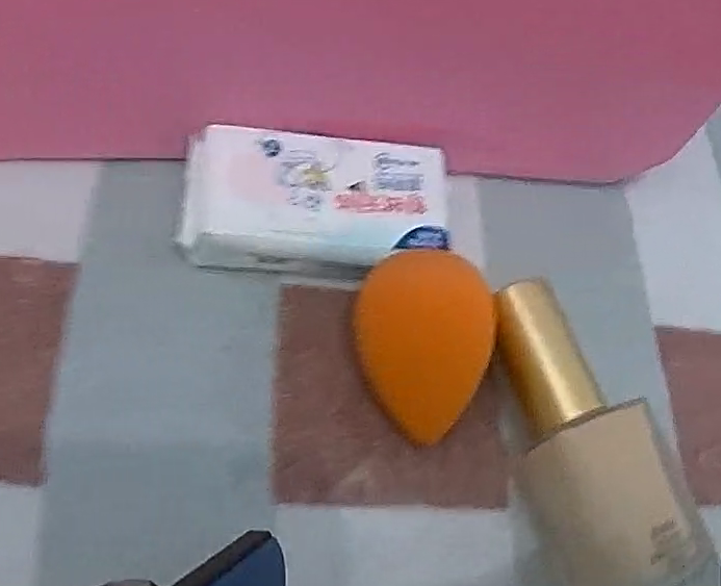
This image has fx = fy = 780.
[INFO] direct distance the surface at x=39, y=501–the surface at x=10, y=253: 0.08 m
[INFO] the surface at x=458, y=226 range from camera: 0.26 m
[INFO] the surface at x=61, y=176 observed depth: 0.24 m
